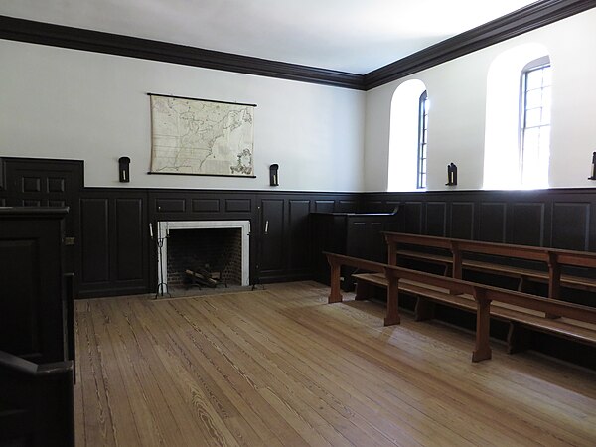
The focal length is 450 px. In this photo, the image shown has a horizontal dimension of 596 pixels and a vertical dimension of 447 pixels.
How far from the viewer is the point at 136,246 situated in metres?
5.78

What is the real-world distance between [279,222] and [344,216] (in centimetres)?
107

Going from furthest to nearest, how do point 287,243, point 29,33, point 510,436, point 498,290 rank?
point 287,243
point 29,33
point 498,290
point 510,436

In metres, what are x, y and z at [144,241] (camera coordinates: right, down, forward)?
(-1.97, 0.24, 5.82)

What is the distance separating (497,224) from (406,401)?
9.68ft

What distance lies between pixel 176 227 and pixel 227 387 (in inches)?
131

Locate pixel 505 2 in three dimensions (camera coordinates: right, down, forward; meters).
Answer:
(2.05, -2.19, 4.49)

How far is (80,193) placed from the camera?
5434mm

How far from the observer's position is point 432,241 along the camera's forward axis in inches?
203

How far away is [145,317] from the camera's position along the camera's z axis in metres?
4.75

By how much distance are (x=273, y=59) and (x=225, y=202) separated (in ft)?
6.90

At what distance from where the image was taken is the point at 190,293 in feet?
19.2

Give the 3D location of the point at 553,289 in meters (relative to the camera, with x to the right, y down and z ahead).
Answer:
(2.13, 0.55, 3.78)

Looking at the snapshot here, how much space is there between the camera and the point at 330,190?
708 centimetres

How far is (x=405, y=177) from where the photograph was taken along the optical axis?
6852mm

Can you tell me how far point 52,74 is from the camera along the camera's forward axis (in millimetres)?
5273

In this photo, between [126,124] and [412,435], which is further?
[126,124]

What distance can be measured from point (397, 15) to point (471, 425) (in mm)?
4095

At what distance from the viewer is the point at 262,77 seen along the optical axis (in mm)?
6457

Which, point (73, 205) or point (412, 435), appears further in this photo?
point (73, 205)

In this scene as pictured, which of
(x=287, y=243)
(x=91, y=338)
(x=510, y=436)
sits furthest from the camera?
(x=287, y=243)

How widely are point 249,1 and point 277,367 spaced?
3489mm

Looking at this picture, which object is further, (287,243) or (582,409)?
(287,243)
